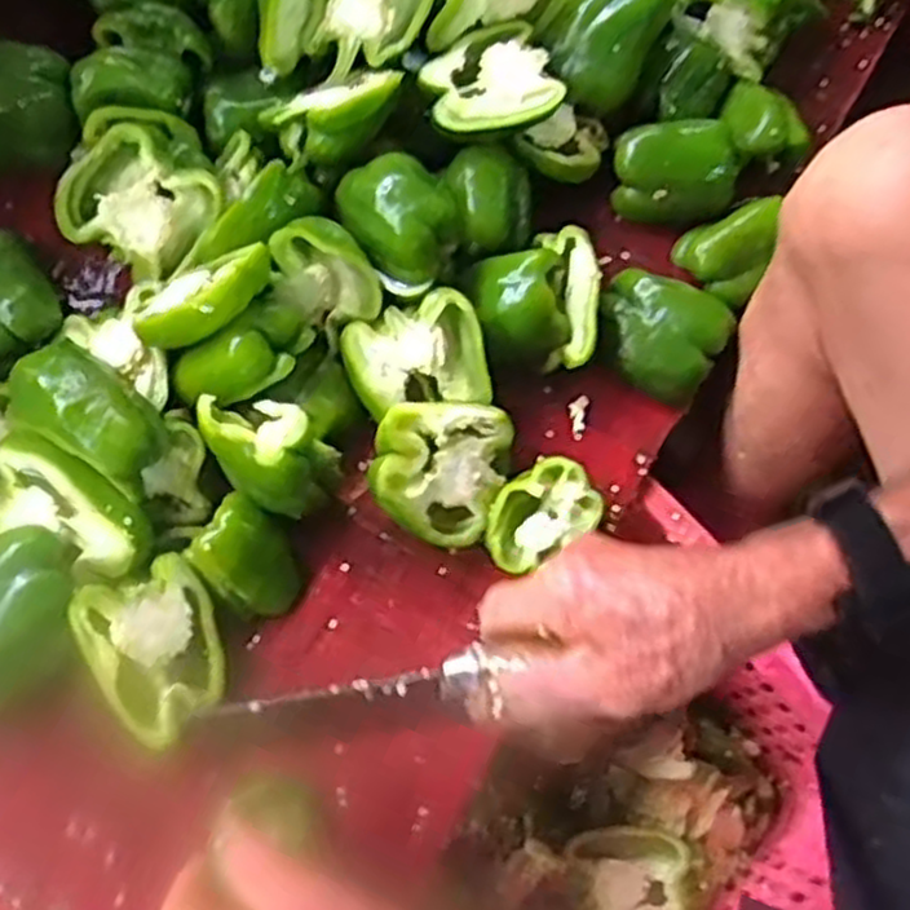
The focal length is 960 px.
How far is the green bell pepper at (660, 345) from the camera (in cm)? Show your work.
Endpoints: (601, 296), (714, 364)
Actual span ≈ 8.2 cm
Span in the image = √((714 - 601)² + (364 - 296)²) = 132 px
Depth = focal length · actual span / span in the image = 960 · 8.2 / 132 = 59.6 cm
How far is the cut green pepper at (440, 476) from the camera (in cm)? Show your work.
Endpoints: (366, 476), (505, 476)
Actual span ≈ 8.1 cm
Span in the image = 505 - 366 = 139 px
Depth = focal length · actual span / span in the image = 960 · 8.1 / 139 = 55.9 cm
